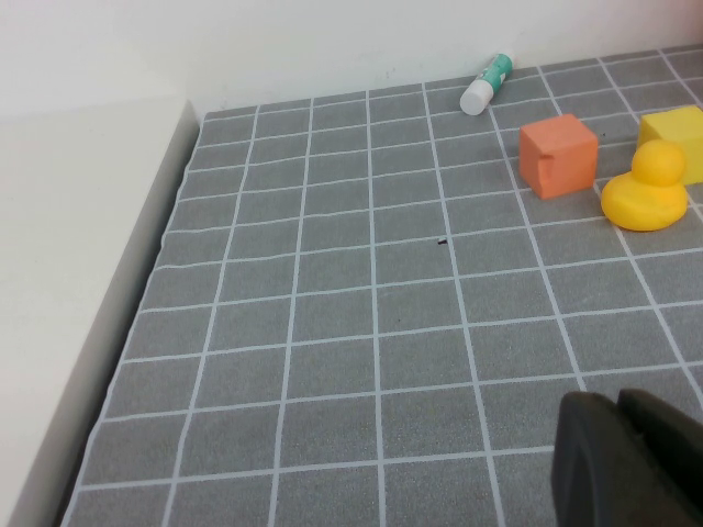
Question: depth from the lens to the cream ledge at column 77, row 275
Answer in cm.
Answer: 46.6 cm

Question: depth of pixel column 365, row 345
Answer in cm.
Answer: 38.1 cm

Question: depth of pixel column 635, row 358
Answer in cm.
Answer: 34.2 cm

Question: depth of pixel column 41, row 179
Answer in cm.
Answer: 58.5 cm

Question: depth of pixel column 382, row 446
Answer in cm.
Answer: 32.7 cm

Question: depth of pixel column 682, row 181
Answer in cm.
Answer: 43.6 cm

